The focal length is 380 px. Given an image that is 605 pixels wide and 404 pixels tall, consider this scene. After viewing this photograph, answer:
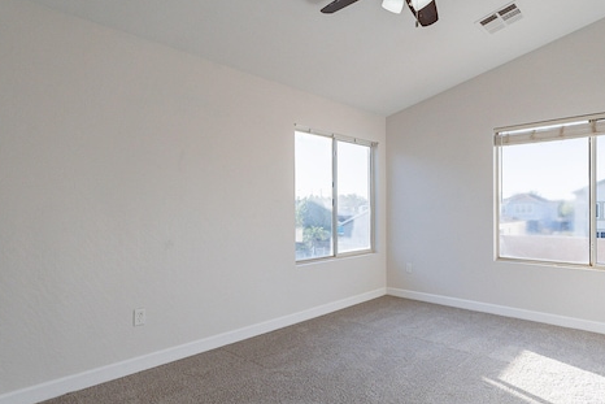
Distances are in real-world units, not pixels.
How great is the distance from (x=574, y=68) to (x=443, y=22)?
151 cm

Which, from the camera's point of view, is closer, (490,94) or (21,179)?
(21,179)

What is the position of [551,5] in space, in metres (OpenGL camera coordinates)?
(2.08, 1.63, -3.03)

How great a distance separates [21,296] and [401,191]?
386 cm

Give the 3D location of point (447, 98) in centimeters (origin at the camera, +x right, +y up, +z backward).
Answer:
(171, 122, -437)

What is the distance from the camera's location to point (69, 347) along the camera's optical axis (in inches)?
101

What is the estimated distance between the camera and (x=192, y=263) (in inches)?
124

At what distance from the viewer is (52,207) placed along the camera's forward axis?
2521 mm

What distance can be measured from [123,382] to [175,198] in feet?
4.35

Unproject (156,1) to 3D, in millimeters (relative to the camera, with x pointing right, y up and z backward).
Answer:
(-931, 1290, -2563)

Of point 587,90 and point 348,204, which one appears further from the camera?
point 348,204

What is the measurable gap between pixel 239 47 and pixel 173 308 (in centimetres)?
213

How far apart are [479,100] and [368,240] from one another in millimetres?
2129

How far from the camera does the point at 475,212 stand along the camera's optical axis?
4114 millimetres

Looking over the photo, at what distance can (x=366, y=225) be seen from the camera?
4861 mm

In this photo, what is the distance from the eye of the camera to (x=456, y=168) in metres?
4.29

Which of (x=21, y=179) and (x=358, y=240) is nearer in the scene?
(x=21, y=179)

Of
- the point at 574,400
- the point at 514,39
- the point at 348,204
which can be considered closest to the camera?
the point at 574,400

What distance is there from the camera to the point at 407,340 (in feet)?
10.7

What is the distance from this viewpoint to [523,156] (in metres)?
3.89

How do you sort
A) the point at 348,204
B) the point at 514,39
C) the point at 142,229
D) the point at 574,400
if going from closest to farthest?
1. the point at 574,400
2. the point at 142,229
3. the point at 514,39
4. the point at 348,204

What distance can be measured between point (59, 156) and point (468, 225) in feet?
12.5

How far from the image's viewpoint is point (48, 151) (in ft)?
8.25
